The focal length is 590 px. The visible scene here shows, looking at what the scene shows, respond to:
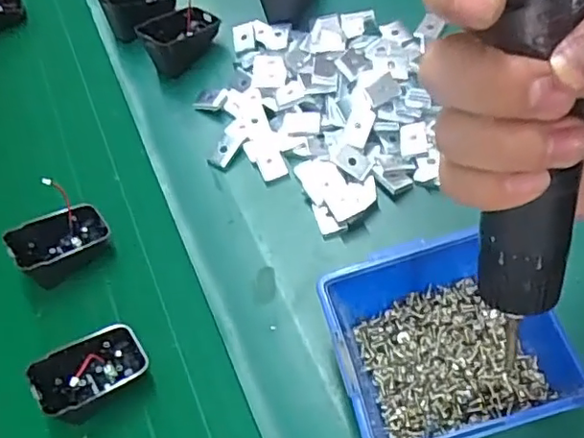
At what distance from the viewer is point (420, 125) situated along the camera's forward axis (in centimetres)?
44.2

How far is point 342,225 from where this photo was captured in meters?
0.424

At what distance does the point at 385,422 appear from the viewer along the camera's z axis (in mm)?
337

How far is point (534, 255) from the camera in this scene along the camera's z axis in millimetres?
219

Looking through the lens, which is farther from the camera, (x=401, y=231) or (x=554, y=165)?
(x=401, y=231)

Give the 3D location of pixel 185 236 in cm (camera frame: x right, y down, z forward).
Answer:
(-8.0, 1.4, 44.7)

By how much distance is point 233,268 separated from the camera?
0.422m

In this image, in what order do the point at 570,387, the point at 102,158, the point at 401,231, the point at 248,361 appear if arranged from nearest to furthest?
the point at 570,387 → the point at 248,361 → the point at 401,231 → the point at 102,158

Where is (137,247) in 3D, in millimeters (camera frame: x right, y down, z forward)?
(-118, 23, 455)

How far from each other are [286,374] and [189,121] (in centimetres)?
24.1

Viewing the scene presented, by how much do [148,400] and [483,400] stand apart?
0.216 meters

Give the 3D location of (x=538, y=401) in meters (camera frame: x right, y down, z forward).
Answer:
(0.134, 0.099, 0.307)

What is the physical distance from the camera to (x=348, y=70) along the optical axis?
0.465 m

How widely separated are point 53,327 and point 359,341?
0.749 feet

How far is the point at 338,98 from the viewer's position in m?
0.469

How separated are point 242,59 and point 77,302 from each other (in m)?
0.251

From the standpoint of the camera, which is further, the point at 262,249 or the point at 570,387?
the point at 262,249

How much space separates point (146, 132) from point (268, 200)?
133 millimetres

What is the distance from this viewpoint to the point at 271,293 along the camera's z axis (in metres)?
0.408

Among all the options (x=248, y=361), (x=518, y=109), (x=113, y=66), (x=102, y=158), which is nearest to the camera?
(x=518, y=109)

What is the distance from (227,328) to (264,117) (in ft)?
0.592

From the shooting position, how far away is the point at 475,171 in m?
0.205

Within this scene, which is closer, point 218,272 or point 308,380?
point 308,380
